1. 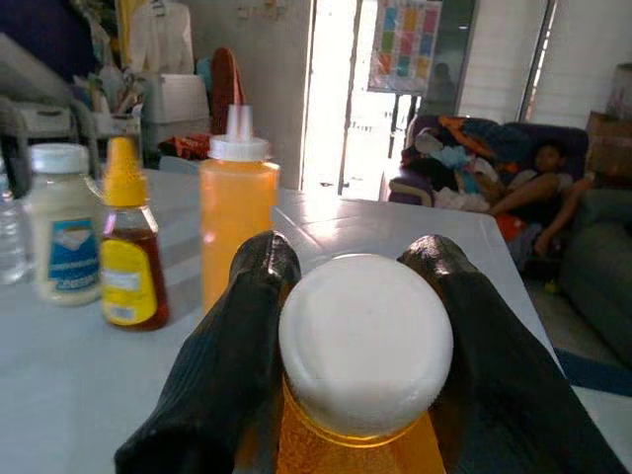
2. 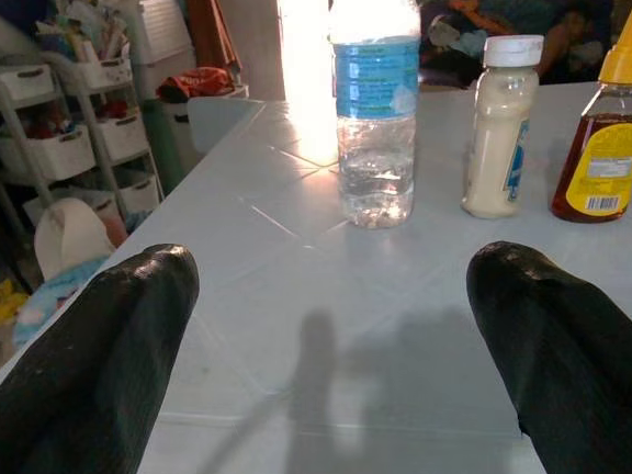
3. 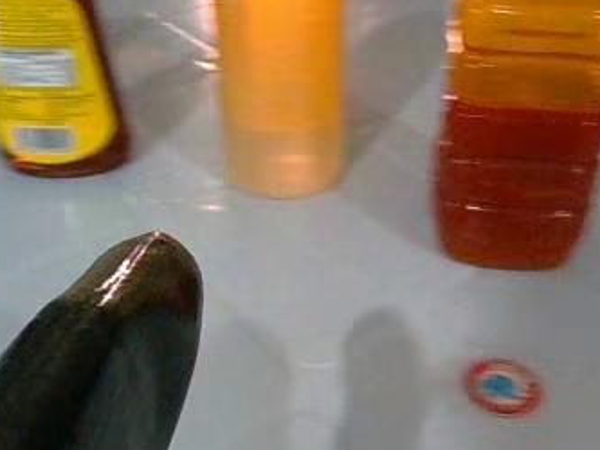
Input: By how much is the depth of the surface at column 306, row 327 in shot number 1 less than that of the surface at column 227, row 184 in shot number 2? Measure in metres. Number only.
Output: 0.429
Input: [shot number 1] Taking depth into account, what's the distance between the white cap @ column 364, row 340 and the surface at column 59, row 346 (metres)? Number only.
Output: 0.311
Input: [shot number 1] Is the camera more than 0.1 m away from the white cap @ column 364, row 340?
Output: No.
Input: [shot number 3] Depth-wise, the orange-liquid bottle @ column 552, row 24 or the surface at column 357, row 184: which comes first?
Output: orange-liquid bottle @ column 552, row 24
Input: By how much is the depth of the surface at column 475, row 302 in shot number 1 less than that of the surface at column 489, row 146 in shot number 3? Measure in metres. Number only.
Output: 0.172
